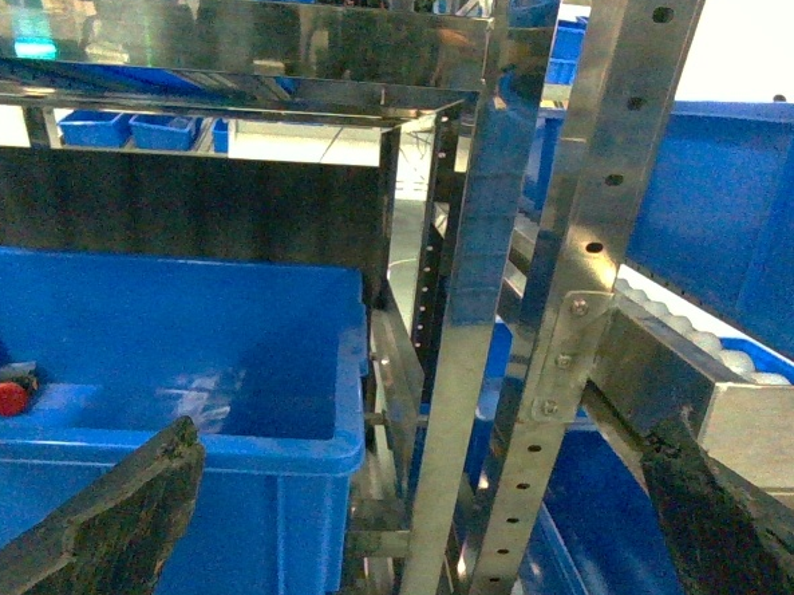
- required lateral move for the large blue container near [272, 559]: left
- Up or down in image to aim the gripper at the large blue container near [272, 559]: down
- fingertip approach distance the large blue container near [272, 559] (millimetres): 132
